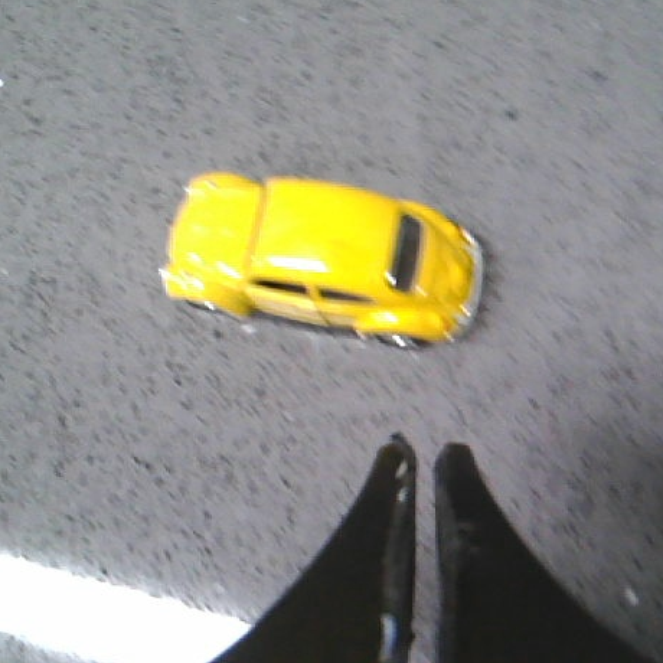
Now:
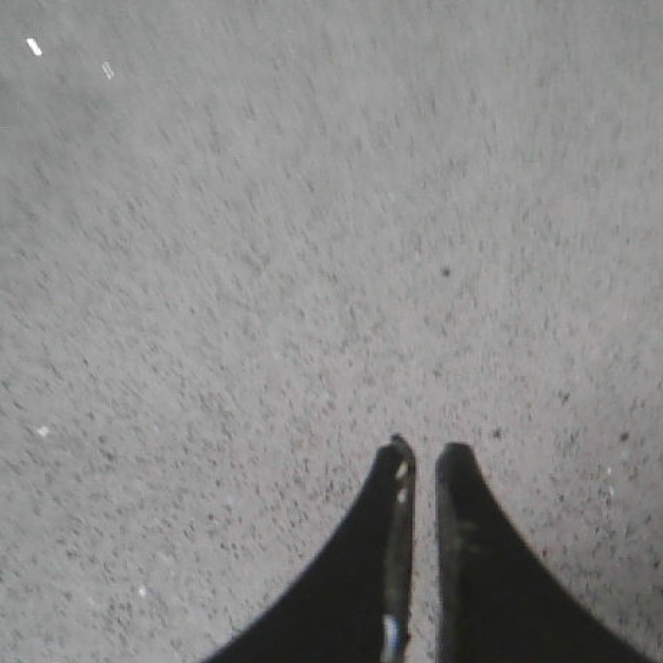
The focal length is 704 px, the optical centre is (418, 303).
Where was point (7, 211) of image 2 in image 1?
out of view
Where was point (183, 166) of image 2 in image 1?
out of view
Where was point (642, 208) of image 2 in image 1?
out of view
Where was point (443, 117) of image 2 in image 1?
out of view
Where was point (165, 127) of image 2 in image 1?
out of view
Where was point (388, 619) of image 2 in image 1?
on the gripper
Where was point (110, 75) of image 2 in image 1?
out of view
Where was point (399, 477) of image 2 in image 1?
on the gripper
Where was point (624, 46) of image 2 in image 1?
out of view
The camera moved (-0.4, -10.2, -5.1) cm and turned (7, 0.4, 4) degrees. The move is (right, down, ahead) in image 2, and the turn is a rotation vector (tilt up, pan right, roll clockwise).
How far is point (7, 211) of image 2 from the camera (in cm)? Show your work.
In image 1: out of view, so can't triangulate
Estimated depth ≈ 41.5 cm
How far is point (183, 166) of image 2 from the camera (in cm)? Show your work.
In image 1: out of view, so can't triangulate
Estimated depth ≈ 42.1 cm
